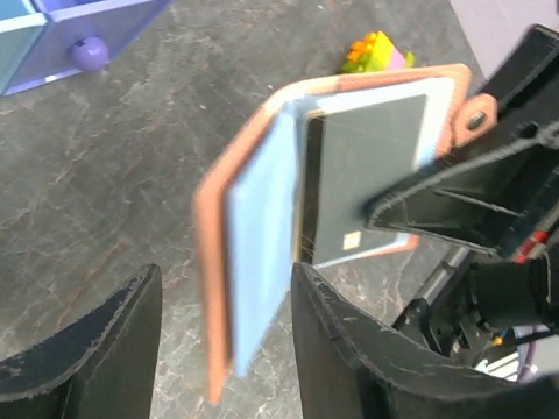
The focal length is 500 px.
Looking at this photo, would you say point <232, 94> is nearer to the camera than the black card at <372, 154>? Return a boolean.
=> False
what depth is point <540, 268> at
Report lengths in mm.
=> 451mm.
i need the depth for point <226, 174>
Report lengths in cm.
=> 15.0cm.
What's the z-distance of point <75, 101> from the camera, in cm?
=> 27.5cm.
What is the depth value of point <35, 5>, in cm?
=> 19.4cm.
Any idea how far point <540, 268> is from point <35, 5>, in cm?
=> 43.2cm.
